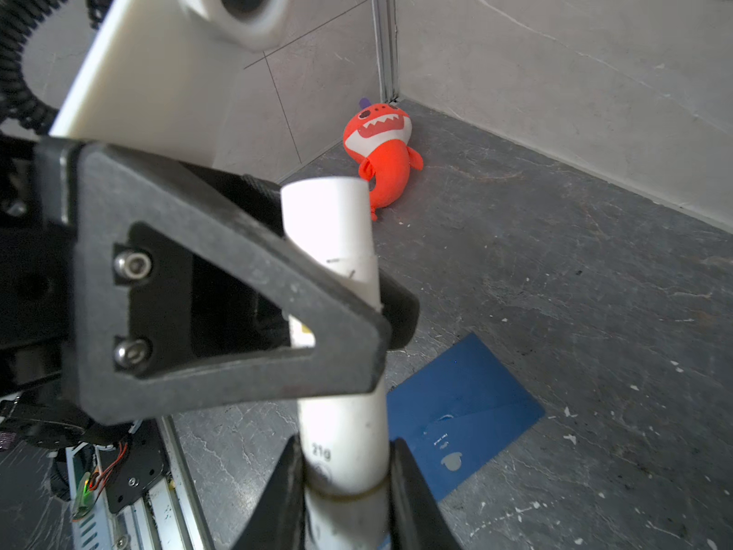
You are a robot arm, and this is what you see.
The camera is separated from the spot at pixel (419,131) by 0.662 metres.
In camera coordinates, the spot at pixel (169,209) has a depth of 0.067 metres.
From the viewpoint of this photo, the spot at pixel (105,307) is 0.072 metres away.
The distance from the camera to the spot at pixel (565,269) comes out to 0.434 metres.
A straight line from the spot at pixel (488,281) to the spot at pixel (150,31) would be 0.432 metres long.
